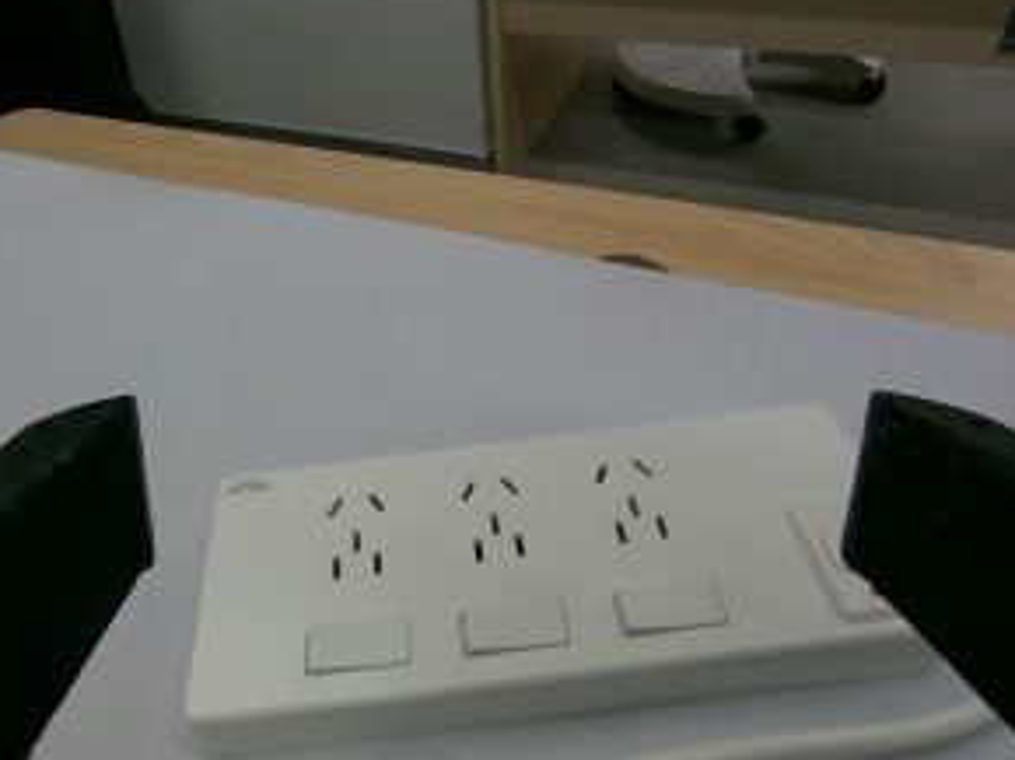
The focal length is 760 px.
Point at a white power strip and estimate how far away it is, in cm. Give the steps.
Pixel: (586, 572)
Edge pixels: (529, 439), (563, 714)
Size in the image = √((563 - 529)² + (714 - 439)²) = 277 px
Physical size ≈ 8.6 cm
Depth = focal length × physical size / size in the image = 760 × 8.6 / 277 = 23.6 cm
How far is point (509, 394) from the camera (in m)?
0.31
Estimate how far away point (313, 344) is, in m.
0.35
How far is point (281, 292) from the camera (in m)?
0.38
